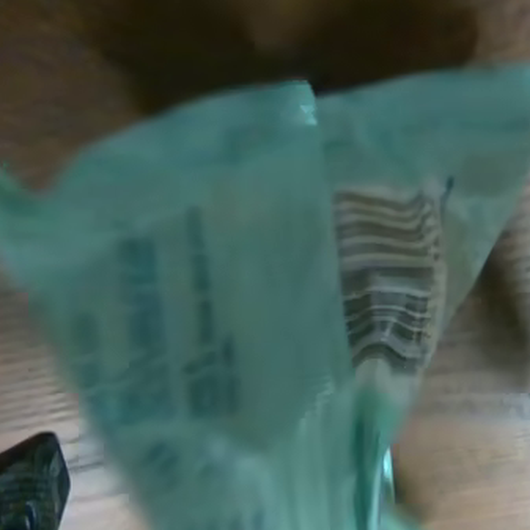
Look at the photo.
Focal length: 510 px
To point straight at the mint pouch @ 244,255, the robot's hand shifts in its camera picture up.
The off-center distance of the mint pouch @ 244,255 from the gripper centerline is 10 mm to the left.
